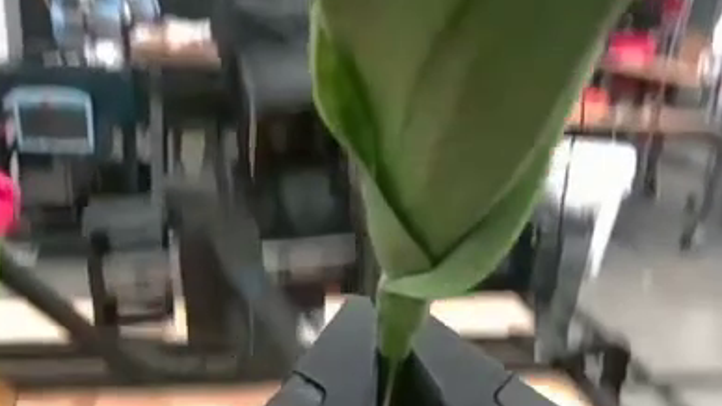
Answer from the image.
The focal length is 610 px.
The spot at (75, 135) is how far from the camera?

244.4 cm

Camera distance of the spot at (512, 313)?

86.7 cm

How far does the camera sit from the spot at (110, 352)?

61.2 cm

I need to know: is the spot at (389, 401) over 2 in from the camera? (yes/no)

yes

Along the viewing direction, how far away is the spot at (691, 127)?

345.8 cm

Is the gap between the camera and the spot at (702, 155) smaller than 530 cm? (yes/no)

yes

